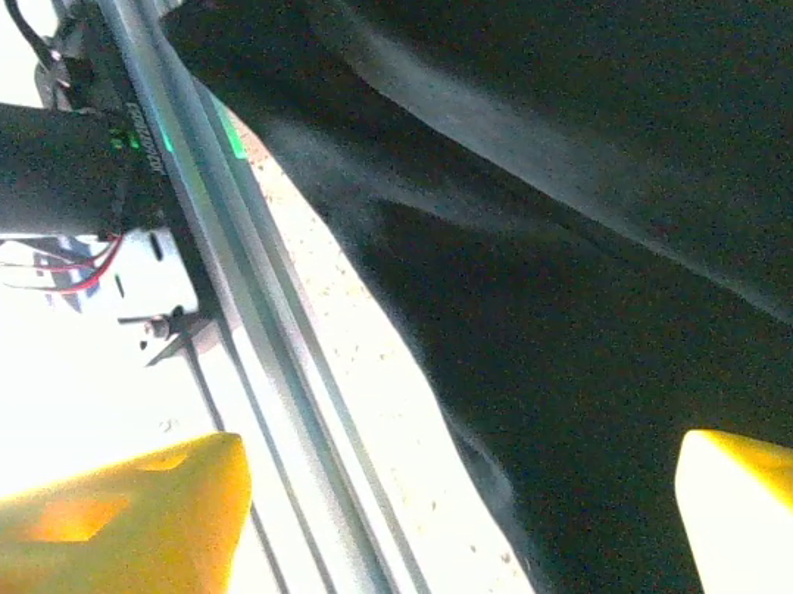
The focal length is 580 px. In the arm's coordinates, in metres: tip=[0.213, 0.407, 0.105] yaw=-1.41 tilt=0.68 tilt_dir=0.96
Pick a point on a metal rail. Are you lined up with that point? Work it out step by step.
Metal rail: at (242, 259)
Going straight down, the gripper lands at: (613, 362)
Error right in the image ≈ -0.174 m
Error up in the image ≈ 0.029 m
Image right, in the arm's axes = (cos(yaw), sin(yaw)) = (cos(-1.41), sin(-1.41)) = (0.160, -0.987)
Image up, in the arm's axes = (-sin(yaw), cos(yaw)) = (0.987, 0.160)
Move = error right × image right + error up × image up = -0.174 × (0.160, -0.987) + 0.029 × (0.987, 0.160) = (0.001, 0.176) m
Target = tip + move = (0.213, 0.407) + (0.001, 0.176) = (0.214, 0.583) m
Length of the move = √(0.001² + 0.176²) = 0.176 m
Lined up (within 0.02 m)? 0.176 ≥ 0.02, so no
